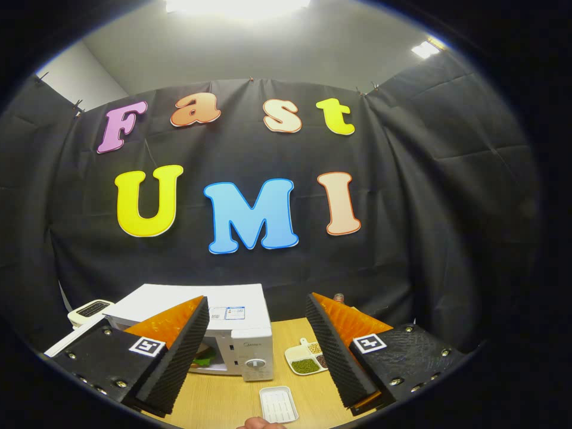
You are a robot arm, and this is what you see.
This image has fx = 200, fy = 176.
Operator: Is the point at (335, 213) more distant from the camera than 120 cm? (Y/N)
Robot: N.
Operator: distance from camera to the point at (260, 137)? In cm, please.
Robot: The point at (260, 137) sits about 74.0 cm away.
Operator: Does the gap between the lens and the point at (330, 195) exceed 200 cm? (Y/N)
Robot: N.
Operator: Distance of the point at (124, 136) from the lens? In cm, please.
Robot: 54.7 cm.
Operator: Looking at this photo, what's the depth of the point at (151, 149)? In cm, please.
Robot: Around 58.8 cm.
Operator: The point at (335, 213) is how far from the point at (151, 149)? In cm, please.
Robot: Somewhere around 82.3 cm.
Operator: How far off is the point at (354, 119) from whoever took this picture? In cm, please.
Robot: About 88.5 cm.
Operator: Tell me how far into the scene the point at (354, 115) sits, measured from the camera. In cm, please.
Robot: About 89.0 cm.
